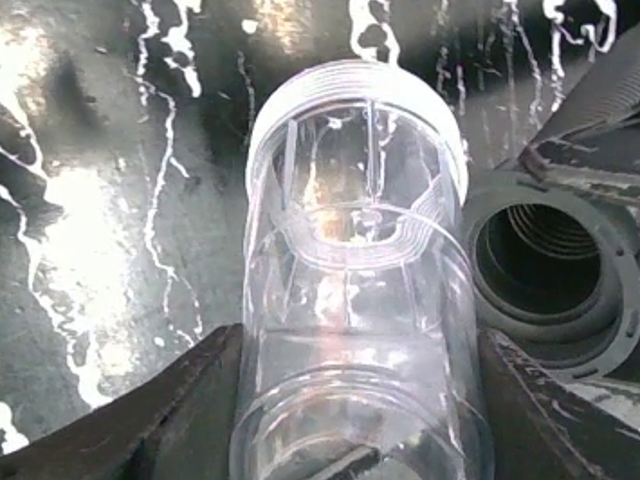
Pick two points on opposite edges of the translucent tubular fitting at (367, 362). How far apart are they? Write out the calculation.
Physical span ≈ 4.2 cm
Opposite edges: (243, 355), (475, 369)
Span in the image = √((475 − 243)² + (369 − 355)²) = 232 px
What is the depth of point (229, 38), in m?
0.28
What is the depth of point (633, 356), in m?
0.22
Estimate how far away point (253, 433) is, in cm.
11.3
